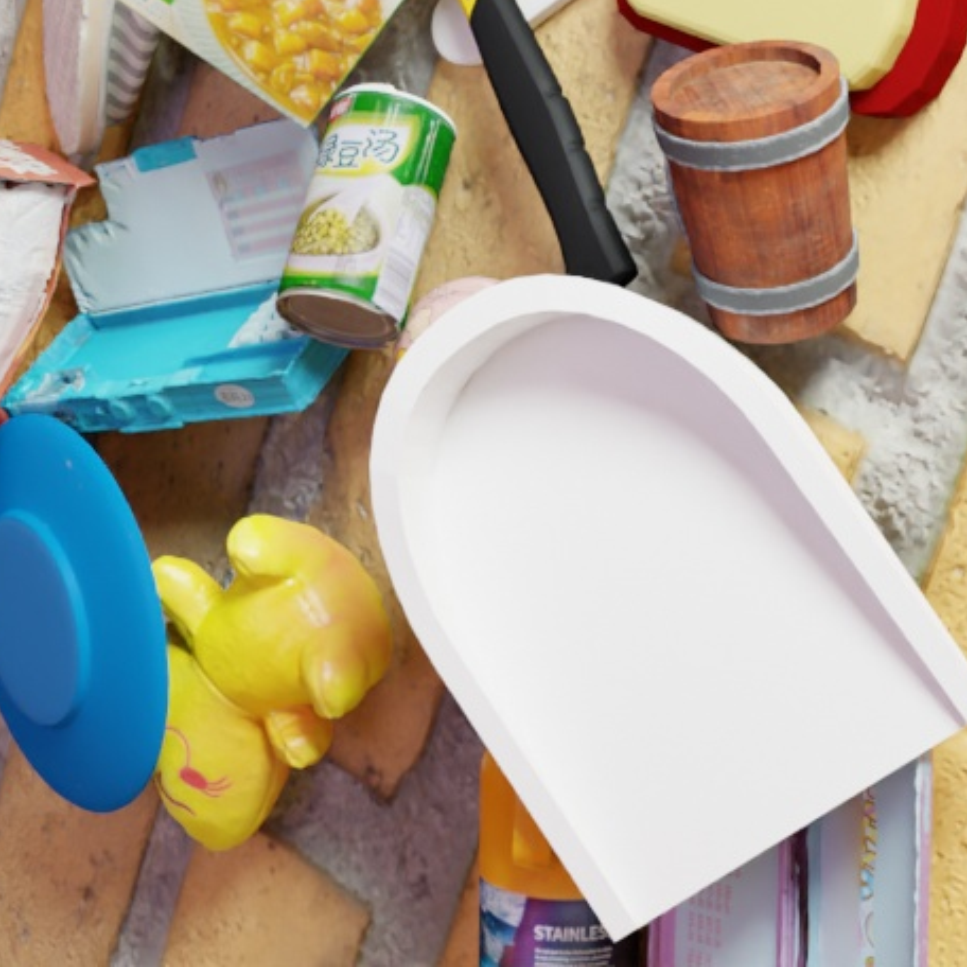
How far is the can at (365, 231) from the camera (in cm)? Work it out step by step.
Edge pixels: (401, 90), (330, 344)
True size ~ 13.3 cm
Size in the image = sqrt((401 - 330)**2 + (344 - 90)**2) = 264 px
Focal length ~ 1950 px
Distance = focal length * true size / size in the image = 1950 * 13.3 / 264 = 98.2 cm
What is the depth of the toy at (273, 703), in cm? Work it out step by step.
Edge pixels: (243, 517), (241, 843)
True size ~ 17.5 cm
Size in the image = sqrt((243 - 241)**2 + (843 - 517)**2) = 326 px
Distance = focal length * true size / size in the image = 1950 * 17.5 / 326 = 104.7 cm
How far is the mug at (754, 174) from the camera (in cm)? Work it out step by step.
Edge pixels: (744, 43), (775, 345)
True size ~ 13.3 cm
Size in the image = sqrt((775 - 744)**2 + (345 - 43)**2) = 304 px
Distance = focal length * true size / size in the image = 1950 * 13.3 / 304 = 85.3 cm
